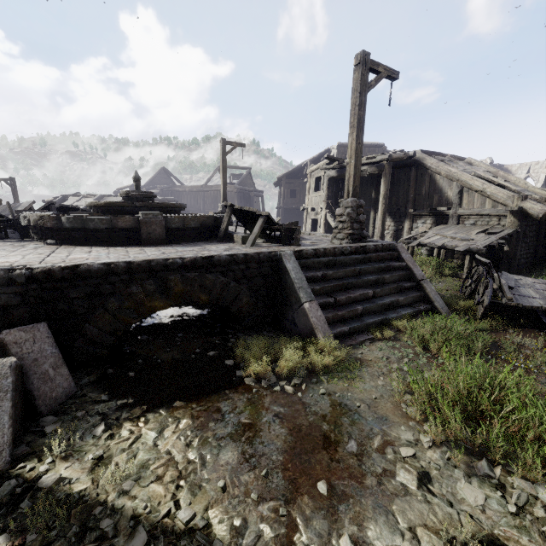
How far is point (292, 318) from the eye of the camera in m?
5.51

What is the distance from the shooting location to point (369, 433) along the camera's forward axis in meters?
3.06

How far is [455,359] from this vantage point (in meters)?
4.57

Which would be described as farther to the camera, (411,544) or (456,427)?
(456,427)

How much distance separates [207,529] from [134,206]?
7988 mm

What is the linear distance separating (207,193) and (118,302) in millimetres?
33626

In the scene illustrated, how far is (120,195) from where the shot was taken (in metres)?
8.88

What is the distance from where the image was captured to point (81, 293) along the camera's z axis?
158 inches

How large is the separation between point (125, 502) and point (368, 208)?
18.3 metres

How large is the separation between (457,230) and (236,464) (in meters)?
13.6

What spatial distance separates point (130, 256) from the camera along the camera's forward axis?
5.27m

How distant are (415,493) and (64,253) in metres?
6.62

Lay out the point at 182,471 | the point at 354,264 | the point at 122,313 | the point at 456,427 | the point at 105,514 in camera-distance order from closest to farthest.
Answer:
the point at 105,514
the point at 182,471
the point at 456,427
the point at 122,313
the point at 354,264

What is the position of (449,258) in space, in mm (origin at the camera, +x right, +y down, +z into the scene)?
(8792, -703, 13625)

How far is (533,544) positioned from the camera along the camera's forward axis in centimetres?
206

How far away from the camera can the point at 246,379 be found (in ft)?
13.0

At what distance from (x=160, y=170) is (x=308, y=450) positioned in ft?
149

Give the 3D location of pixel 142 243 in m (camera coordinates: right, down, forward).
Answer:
(-3.31, -0.74, 6.90)

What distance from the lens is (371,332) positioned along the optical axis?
542 cm

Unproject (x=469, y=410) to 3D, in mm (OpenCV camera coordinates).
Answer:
(2227, 1560, 3092)

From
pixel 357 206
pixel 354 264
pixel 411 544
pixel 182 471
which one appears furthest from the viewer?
pixel 357 206

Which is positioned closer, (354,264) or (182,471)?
(182,471)
